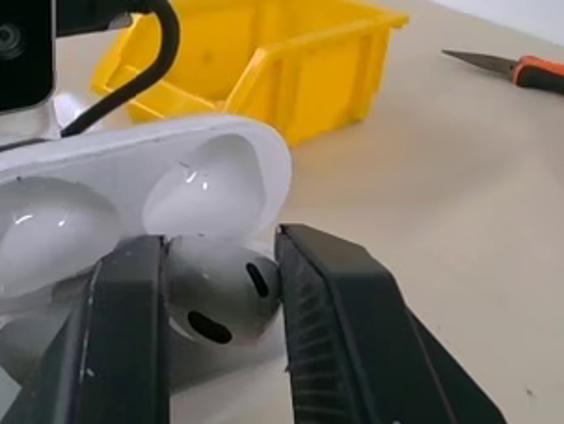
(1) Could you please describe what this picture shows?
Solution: A dark two-fingered gripper works beside an open white case on a pale tabletop, with a yellow bin and a pointed tool with an orange and black handle in the background.
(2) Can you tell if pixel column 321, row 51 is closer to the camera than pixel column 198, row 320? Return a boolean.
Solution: false
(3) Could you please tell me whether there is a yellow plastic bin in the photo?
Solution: Yes, there is.
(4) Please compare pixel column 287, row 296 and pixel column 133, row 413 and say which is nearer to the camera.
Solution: pixel column 133, row 413
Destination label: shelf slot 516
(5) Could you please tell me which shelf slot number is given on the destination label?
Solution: Slot 516
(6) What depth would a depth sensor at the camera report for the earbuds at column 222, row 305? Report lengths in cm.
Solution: approximately 9.4 cm
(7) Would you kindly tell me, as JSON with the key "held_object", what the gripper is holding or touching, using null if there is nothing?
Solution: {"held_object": "white earbud"}
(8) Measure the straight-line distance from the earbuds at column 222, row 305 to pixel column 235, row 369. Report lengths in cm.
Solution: approximately 1.4 cm
